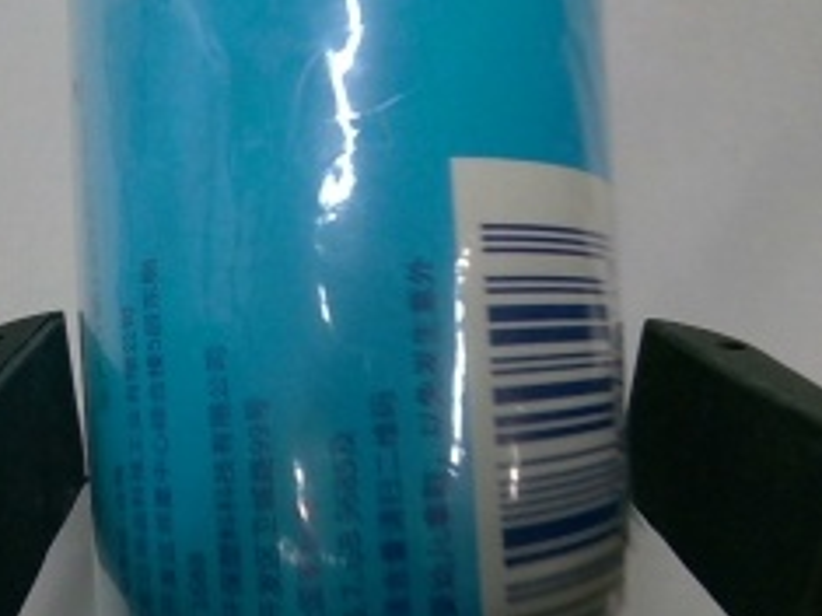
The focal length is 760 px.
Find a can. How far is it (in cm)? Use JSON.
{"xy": [295, 225], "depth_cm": 6.7}
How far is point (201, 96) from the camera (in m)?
0.065
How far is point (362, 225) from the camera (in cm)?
6.6
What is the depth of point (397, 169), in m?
0.066
